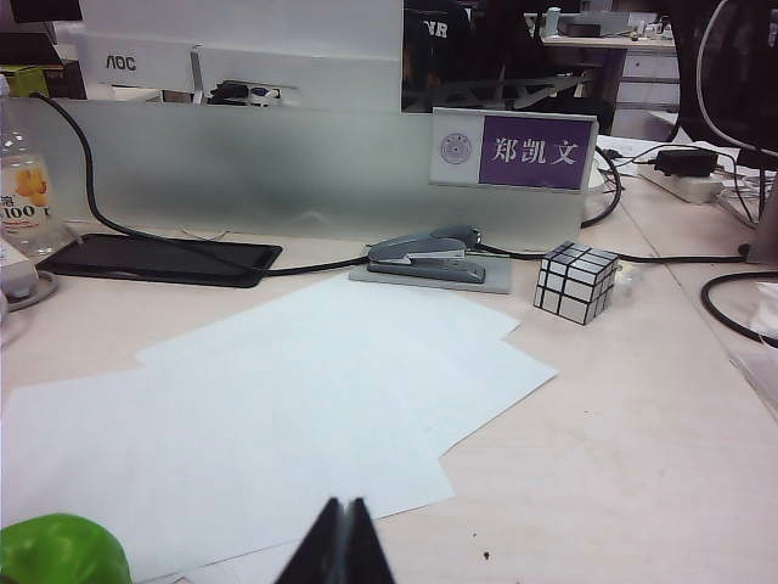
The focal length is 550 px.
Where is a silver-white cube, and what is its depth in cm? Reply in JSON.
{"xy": [576, 276], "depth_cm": 53.6}
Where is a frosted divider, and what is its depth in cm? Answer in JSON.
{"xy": [280, 170], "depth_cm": 70.3}
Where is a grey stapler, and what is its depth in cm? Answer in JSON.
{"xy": [433, 254], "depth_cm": 62.1}
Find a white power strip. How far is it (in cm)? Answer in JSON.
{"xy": [17, 270], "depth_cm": 55.5}
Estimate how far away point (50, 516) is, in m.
0.27
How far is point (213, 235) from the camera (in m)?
0.74
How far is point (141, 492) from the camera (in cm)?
36.1
